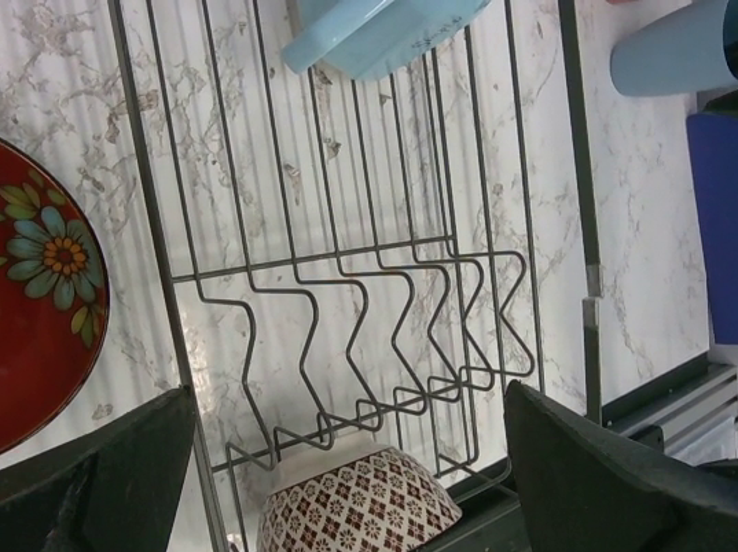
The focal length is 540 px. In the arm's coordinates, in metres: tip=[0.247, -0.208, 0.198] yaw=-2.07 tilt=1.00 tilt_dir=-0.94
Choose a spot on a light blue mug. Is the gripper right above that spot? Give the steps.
Light blue mug: pixel (415, 24)
Where the gripper would land: (171, 361)
Offset right in the picture ≈ 0.098 m
Offset up in the picture ≈ 0.174 m
Picture right, in the arm's axes = (cos(yaw), sin(yaw)) = (cos(-2.07), sin(-2.07)) = (-0.479, -0.878)
Picture up, in the arm's axes = (-sin(yaw), cos(yaw)) = (0.878, -0.479)
Move = offset right × picture right + offset up × picture up = 0.098 × (-0.479, -0.878) + 0.174 × (0.878, -0.479) = (0.106, -0.169) m
New position = tip + move = (0.247, -0.208) + (0.106, -0.169) = (0.353, -0.377) m
Length of the move = √(0.106² + (-0.169)²) = 0.199 m
Lined up (within 0.02 m)? 0.199 ≥ 0.02, so no
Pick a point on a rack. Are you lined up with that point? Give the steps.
Rack: pixel (390, 280)
Where the gripper would land: (171, 361)
Offset right in the picture ≈ 0.155 m
Offset up in the picture ≈ 0.052 m
Picture right, in the arm's axes = (cos(yaw), sin(yaw)) = (cos(-2.07), sin(-2.07)) = (-0.479, -0.878)
Picture up, in the arm's axes = (-sin(yaw), cos(yaw)) = (0.878, -0.479)
Move = offset right × picture right + offset up × picture up = 0.155 × (-0.479, -0.878) + 0.052 × (0.878, -0.479) = (-0.029, -0.161) m
New position = tip + move = (0.247, -0.208) + (-0.029, -0.161) = (0.218, -0.369) m
Length of the move = √((-0.029)² + (-0.161)²) = 0.164 m
Lined up (within 0.02 m)? 0.164 ≥ 0.02, so no
